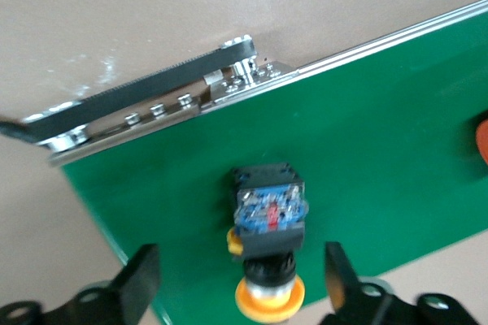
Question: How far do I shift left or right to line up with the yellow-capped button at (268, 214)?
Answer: Right: 0.5 in.

